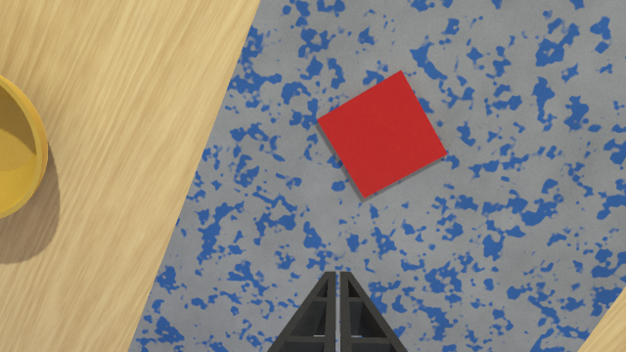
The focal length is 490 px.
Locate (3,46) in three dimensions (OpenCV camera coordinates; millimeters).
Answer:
(-175, -73, 276)

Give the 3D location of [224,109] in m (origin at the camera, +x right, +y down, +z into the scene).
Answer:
(-0.049, -0.037, 0.272)

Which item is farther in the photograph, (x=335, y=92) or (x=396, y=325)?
(x=396, y=325)

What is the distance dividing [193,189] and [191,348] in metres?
0.110

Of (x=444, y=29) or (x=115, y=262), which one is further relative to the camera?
(x=115, y=262)

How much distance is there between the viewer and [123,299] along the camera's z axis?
0.316 metres

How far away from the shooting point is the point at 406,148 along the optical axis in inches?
10.41

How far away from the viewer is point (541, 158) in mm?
262

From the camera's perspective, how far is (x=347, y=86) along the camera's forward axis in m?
0.261

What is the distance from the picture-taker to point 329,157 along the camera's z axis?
27.4 centimetres

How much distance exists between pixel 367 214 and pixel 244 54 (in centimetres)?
11.2

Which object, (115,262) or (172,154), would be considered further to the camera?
(115,262)

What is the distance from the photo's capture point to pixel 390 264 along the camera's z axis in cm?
28.8

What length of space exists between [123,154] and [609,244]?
0.921 feet

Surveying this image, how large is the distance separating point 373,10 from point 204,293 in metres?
0.195

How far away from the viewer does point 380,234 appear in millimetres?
283

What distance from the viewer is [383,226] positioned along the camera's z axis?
0.924 feet

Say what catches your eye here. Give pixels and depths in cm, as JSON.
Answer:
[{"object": "tile", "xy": [382, 135], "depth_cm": 26.4}]
